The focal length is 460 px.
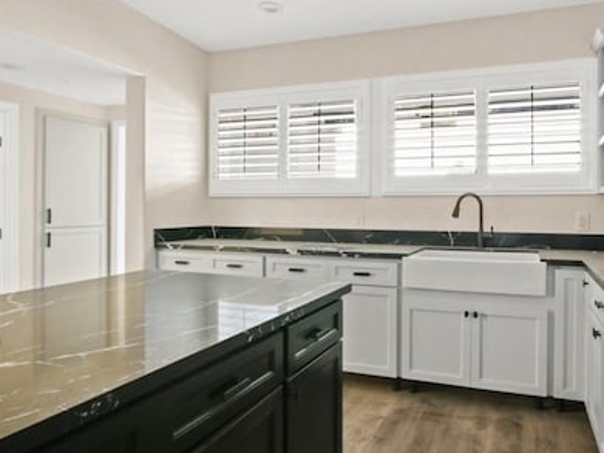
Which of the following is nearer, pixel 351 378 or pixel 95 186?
pixel 351 378

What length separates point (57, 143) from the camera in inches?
191

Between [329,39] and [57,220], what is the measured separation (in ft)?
10.2

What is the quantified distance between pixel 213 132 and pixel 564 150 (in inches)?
119

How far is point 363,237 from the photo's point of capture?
3.73 metres

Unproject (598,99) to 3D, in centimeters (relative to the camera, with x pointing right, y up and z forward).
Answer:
(196, 84, 274)

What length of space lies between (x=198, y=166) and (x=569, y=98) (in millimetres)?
3163

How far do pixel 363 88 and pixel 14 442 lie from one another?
340 cm

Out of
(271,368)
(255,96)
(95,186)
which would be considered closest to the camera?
(271,368)

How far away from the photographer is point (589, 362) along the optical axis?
7.31 feet

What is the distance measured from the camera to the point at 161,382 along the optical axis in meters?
0.97

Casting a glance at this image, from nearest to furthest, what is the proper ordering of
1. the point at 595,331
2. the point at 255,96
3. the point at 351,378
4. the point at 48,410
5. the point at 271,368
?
1. the point at 48,410
2. the point at 271,368
3. the point at 595,331
4. the point at 351,378
5. the point at 255,96

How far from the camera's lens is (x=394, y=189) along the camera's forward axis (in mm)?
3574

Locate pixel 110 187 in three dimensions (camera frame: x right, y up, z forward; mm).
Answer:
(-2041, 438, 5400)

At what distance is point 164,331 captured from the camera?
1224 mm

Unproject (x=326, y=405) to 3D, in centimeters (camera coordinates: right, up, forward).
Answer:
(10, -66, 176)

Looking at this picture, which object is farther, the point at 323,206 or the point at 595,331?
the point at 323,206

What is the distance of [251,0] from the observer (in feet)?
10.8

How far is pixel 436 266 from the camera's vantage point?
282 centimetres

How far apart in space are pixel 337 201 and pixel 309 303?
7.84 ft

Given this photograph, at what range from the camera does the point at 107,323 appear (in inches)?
51.7

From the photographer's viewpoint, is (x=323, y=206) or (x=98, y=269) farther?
(x=98, y=269)

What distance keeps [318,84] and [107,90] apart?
6.35ft
